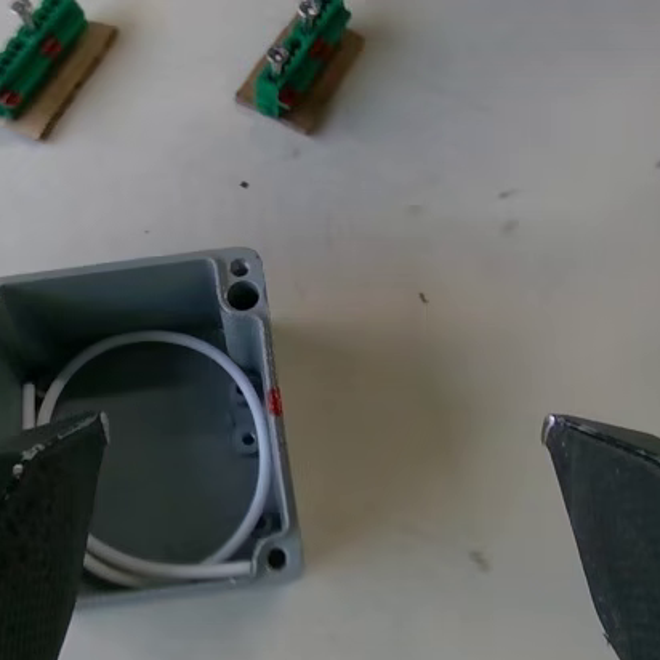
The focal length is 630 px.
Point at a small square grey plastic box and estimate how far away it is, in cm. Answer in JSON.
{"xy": [178, 473], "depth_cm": 16.5}
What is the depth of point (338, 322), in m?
0.183
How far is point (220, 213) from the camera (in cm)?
19.7
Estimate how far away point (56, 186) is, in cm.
20.1
